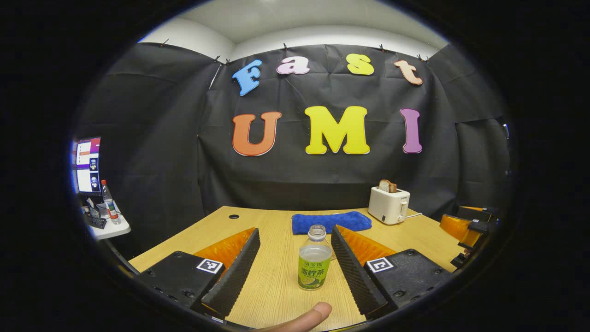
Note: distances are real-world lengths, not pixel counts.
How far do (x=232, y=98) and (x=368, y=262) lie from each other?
1.055 m

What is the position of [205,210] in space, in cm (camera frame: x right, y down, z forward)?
(-57.5, 30.4, 78.7)

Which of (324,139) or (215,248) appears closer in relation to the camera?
(215,248)

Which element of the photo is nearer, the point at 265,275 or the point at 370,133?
the point at 265,275

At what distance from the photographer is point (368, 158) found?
27.27 inches

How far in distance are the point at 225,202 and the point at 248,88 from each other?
844 millimetres

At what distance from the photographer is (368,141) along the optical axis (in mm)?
694

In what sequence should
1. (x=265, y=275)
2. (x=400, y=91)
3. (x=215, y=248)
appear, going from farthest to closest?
(x=400, y=91) > (x=265, y=275) > (x=215, y=248)

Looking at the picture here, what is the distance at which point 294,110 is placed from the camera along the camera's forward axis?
747mm

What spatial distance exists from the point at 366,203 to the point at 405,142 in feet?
1.479

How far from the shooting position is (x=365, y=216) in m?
0.557

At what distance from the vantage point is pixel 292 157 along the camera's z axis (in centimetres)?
74.2

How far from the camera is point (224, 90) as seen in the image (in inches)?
32.06

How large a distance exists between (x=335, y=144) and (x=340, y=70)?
561 mm

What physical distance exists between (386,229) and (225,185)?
2.839 feet

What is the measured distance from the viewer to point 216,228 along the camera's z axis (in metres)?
0.495

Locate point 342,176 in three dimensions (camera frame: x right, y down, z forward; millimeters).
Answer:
(239, 40, 709)

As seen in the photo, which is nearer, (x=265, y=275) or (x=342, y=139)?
(x=265, y=275)

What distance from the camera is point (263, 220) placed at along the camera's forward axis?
0.620 metres

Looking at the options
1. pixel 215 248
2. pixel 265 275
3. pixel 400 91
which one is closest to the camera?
pixel 215 248

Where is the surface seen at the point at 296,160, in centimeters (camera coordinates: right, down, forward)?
(0.7, -4.9, 73.9)

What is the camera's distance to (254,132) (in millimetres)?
776

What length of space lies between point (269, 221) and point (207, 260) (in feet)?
1.893
